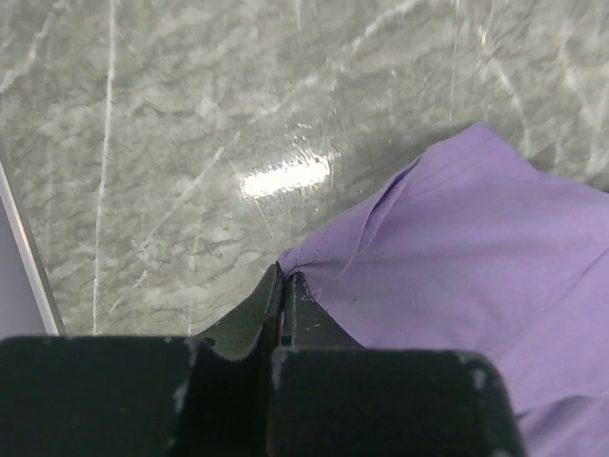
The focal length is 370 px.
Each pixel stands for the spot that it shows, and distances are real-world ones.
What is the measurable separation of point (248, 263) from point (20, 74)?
0.207 metres

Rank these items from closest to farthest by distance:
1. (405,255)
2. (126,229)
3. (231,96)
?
1. (405,255)
2. (231,96)
3. (126,229)

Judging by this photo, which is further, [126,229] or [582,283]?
[126,229]

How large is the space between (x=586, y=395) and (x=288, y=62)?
0.278 metres

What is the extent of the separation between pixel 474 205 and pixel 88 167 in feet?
0.844

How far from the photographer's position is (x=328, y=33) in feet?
0.755

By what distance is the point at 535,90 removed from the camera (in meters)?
0.222

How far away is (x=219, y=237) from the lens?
0.849 ft

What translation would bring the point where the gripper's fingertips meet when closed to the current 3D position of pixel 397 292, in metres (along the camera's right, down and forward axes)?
(0.061, 0.018, 0.068)

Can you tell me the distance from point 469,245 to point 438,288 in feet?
0.100

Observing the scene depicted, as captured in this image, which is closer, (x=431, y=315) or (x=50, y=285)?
(x=431, y=315)

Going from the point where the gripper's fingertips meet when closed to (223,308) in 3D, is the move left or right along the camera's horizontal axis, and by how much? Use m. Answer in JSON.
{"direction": "left", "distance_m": 0.051}

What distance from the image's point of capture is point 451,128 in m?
0.231

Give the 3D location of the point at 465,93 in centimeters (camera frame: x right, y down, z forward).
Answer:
(10.0, -8.4, 22.7)

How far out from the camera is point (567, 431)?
0.234 metres

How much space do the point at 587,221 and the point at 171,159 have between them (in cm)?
25.7

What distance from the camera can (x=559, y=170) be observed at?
22.8 cm

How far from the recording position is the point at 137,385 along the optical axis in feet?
0.102

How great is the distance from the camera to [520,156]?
0.711ft

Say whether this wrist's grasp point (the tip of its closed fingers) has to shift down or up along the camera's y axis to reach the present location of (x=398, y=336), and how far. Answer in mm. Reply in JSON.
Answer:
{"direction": "down", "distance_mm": 46}

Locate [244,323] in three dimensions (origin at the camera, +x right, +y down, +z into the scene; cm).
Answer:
(-1.4, 2.2, 8.8)

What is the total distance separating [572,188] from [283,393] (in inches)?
9.51

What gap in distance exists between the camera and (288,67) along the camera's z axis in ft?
0.775

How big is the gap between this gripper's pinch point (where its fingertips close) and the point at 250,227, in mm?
112

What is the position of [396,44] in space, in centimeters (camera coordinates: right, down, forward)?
(5.7, -11.4, 22.7)

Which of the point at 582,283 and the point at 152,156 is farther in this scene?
the point at 152,156

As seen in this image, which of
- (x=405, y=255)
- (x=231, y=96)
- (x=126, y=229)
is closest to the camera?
(x=405, y=255)
